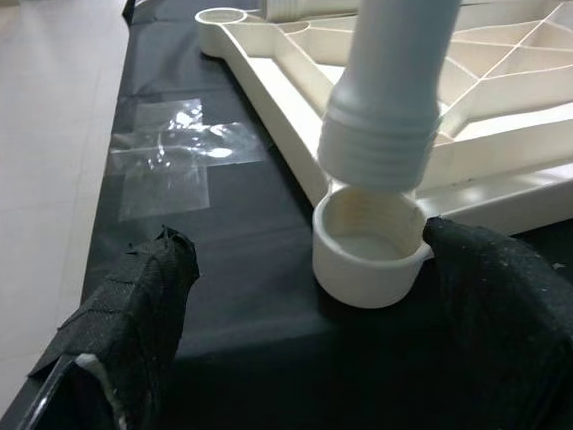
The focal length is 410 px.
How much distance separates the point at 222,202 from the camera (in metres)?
0.267

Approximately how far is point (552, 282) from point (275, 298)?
0.506ft

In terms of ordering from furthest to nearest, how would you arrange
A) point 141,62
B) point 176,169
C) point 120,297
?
point 141,62
point 176,169
point 120,297

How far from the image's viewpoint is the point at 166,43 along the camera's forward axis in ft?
1.551

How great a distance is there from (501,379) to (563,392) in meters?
0.013

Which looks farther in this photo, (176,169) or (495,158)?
(176,169)

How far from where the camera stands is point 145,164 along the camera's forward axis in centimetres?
29.5

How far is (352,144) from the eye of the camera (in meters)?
0.176

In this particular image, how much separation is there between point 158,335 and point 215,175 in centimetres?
21.7

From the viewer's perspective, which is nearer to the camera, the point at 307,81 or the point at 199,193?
the point at 199,193

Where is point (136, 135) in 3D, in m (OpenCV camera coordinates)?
(-0.120, -0.064, 0.323)

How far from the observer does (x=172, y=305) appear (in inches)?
3.41

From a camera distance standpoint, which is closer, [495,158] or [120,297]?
[120,297]

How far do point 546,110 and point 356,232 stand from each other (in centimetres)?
22.7

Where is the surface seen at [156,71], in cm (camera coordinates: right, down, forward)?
(-13.5, -14.9, 41.6)

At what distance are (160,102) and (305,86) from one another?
134mm

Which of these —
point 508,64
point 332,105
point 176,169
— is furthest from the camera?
point 508,64

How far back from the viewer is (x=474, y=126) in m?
0.313

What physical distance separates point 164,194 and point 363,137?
6.02 inches

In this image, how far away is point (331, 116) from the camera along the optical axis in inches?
7.07

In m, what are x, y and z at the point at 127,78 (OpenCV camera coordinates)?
(-0.161, -0.138, 0.406)

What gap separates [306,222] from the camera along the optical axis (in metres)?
0.255

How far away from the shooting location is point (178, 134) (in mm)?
327
